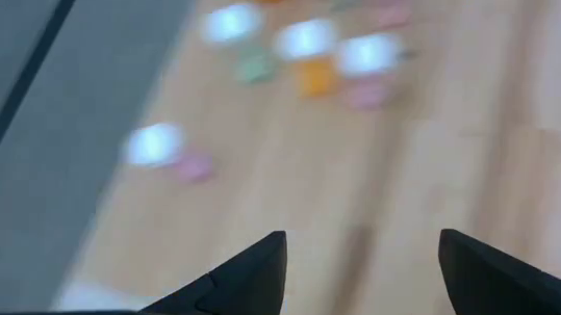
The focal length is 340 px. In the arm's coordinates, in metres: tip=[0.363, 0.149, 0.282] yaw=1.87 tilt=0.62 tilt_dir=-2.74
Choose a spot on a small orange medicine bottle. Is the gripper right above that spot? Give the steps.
Small orange medicine bottle: pixel (306, 40)
Where the gripper would land: (360, 270)
Gap right in the picture ≈ -0.032 m
Gap up in the picture ≈ 0.141 m
Picture right, in the arm's axes = (cos(yaw), sin(yaw)) = (cos(1.87), sin(1.87)) = (-0.295, 0.956)
Picture up, in the arm's axes = (-sin(yaw), cos(yaw)) = (-0.956, -0.295)
Move = gap right * picture right + gap up * picture up = -0.032 * (-0.295, 0.956) + 0.141 * (-0.956, -0.295) = (-0.125, -0.072) m
Goal = tip + move = (0.363, 0.149) + (-0.125, -0.072) = (0.238, 0.077) m
Length of the move = sqrt((-0.125)^2 + (-0.072)^2) = 0.144 m
Lined up (within 0.02 m)? 0.144 >= 0.02, so no
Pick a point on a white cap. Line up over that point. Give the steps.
White cap: pixel (368, 53)
Where the gripper would land: (360, 270)
Gap right in the picture ≈ 0.008 m
Gap up in the picture ≈ 0.127 m
Picture right, in the arm's axes = (cos(yaw), sin(yaw)) = (cos(1.87), sin(1.87)) = (-0.295, 0.956)
Picture up, in the arm's axes = (-sin(yaw), cos(yaw)) = (-0.956, -0.295)
Move = gap right * picture right + gap up * picture up = 0.008 * (-0.295, 0.956) + 0.127 * (-0.956, -0.295) = (-0.124, -0.030) m
Goal = tip + move = (0.363, 0.149) + (-0.124, -0.030) = (0.239, 0.119) m
Length of the move = sqrt((-0.124)^2 + (-0.030)^2) = 0.128 m
Lined up before moving (within 0.02 m)? 0.128 >= 0.02, so no
